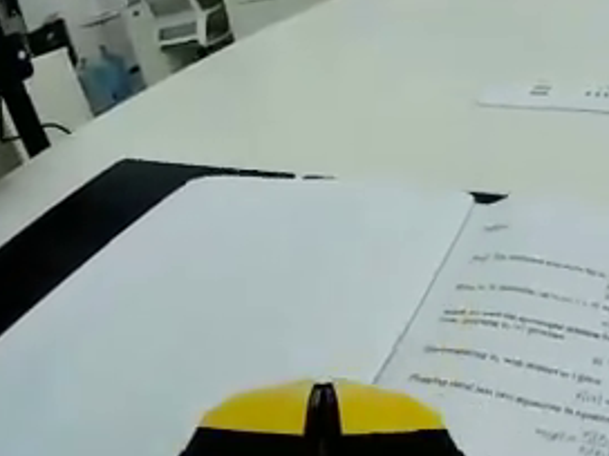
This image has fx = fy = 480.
Query: How far back is point <139, 43> relative to point <399, 352>, as seen by the camera in inches?
Result: Point <139, 43> is farther by 118.8 in.
Query: I need to know if point <321, 305> is closer than 9 in to the camera. Return a boolean.
Result: true
Query: Which is further into the scene, point <455, 423> or point <323, 327>?
Result: Point <323, 327> is the more distant one.
Query: What distance separates point <363, 287> from the camera in inches?
Result: Approximately 6.7 in.
Query: Tell me the distance from the viewpoint to point <511, 410>. Answer in inches.
Result: 4.3 in.
Query: how far is it point <321, 305> to point <363, 287>
Answer in inches.
Result: 0.7 in or so.
Query: how far between point <455, 423> and point <399, 352>
Answer in inches.
Result: The distance is about 1.2 in.
